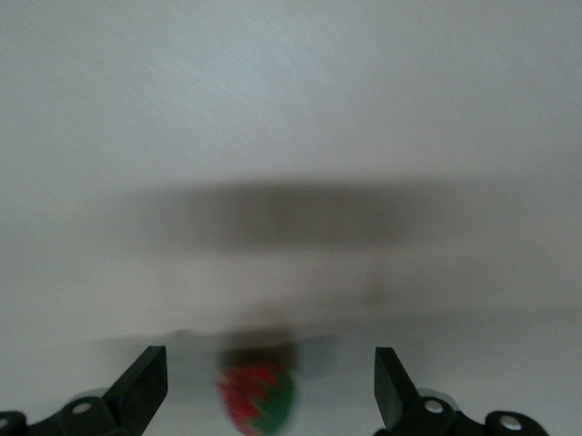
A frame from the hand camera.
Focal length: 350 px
Can you see whether the point at (275,377) or the point at (93,110) is farther from the camera? -> Of the point at (275,377) and the point at (93,110), the one with the larger depth is the point at (275,377).
Which of the two, the point at (117,162) or the point at (342,407), is further from the camera? -> Looking at the point at (117,162) and the point at (342,407), the one further back is the point at (342,407).
I'd like the distance from the camera to the point at (67,357). -> The camera is separated from the point at (67,357) by 16.4 centimeters.
Estimate depth: the point at (41,317). -> In camera coordinates, the point at (41,317) has a depth of 16.0 centimeters.
Compute the depth of the point at (359,285) in camera coordinates. -> In camera coordinates, the point at (359,285) has a depth of 15.8 centimeters.
I need the actual distance from the point at (93,110) to the point at (67,357), not the on-screen one. -> A string stretched from the point at (93,110) to the point at (67,357) would measure 11.4 centimeters.
